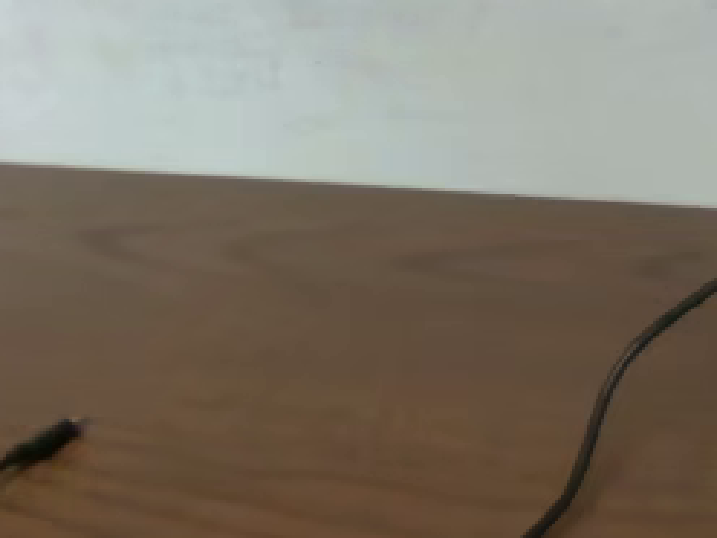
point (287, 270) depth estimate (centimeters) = 55
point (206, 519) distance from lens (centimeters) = 36
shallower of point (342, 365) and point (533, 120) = point (342, 365)
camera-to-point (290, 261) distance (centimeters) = 56
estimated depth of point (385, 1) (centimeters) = 59
